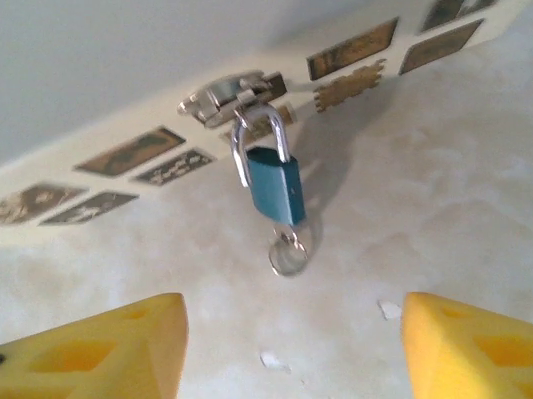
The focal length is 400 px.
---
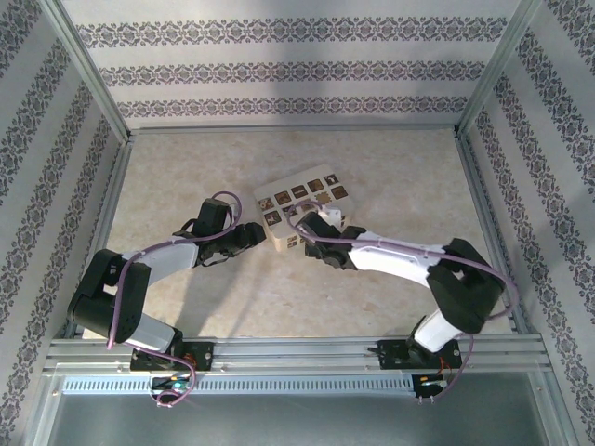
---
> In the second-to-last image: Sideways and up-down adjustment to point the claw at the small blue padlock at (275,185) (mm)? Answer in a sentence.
You'd go 6 mm left and 6 mm up.
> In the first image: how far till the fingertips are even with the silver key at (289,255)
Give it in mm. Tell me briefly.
60 mm.
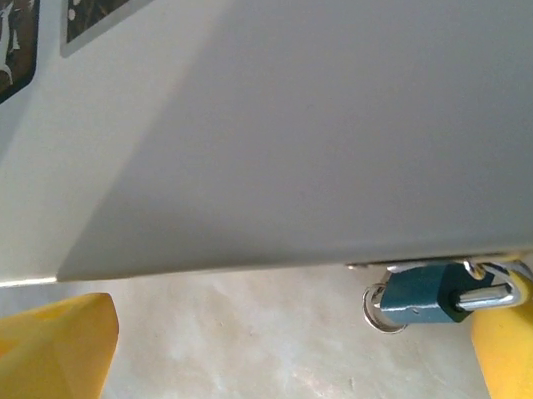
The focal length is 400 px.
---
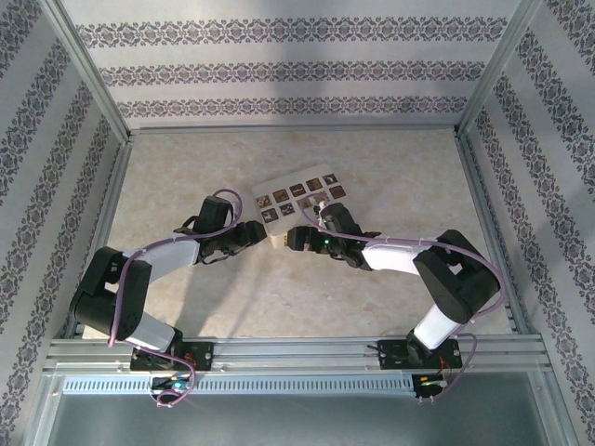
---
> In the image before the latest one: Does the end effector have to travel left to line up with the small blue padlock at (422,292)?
No.
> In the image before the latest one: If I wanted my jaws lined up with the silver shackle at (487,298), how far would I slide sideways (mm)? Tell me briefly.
33 mm right, more or less.
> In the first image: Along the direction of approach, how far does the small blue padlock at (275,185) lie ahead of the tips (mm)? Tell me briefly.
About 52 mm along the axis.
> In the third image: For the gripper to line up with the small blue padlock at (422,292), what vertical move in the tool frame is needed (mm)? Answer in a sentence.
Jog 21 mm up.
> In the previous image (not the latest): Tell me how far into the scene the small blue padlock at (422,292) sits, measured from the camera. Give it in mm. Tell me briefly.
70 mm or so.
